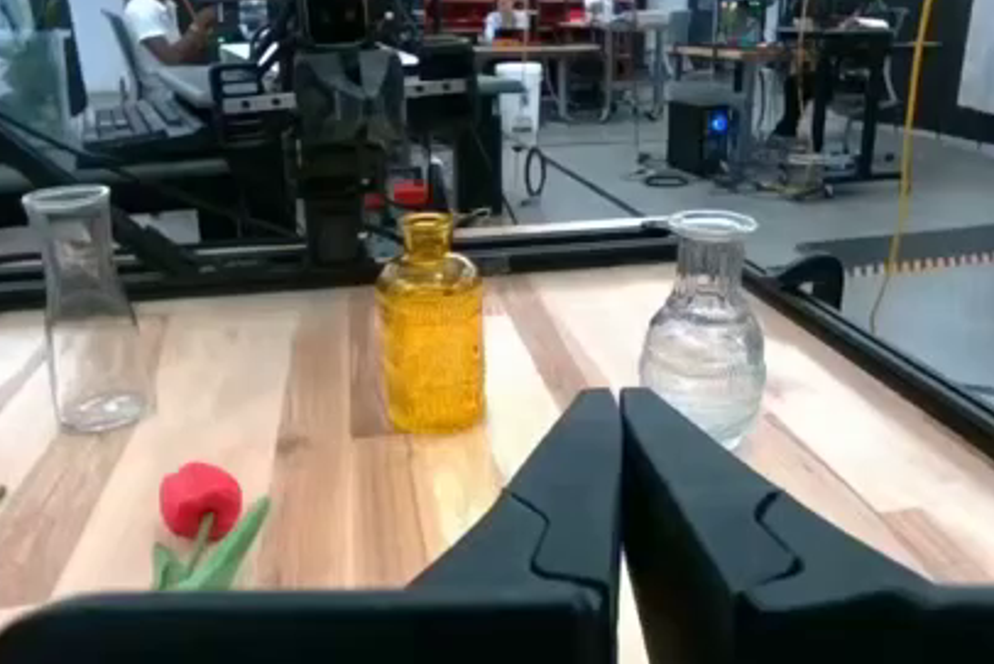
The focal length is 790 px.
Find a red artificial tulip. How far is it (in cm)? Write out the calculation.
Pixel: (201, 493)
Opposite edges: (200, 464), (200, 528)
Span in pixels = 528 - 464 = 64 px
True span ≈ 3.1 cm
Distance = focal length · true span / span in pixels = 790 · 3.1 / 64 = 38.3 cm
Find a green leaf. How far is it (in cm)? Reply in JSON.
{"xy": [224, 557], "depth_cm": 34.5}
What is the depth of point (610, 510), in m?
0.070
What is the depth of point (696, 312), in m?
0.436
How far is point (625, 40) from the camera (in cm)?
543.3
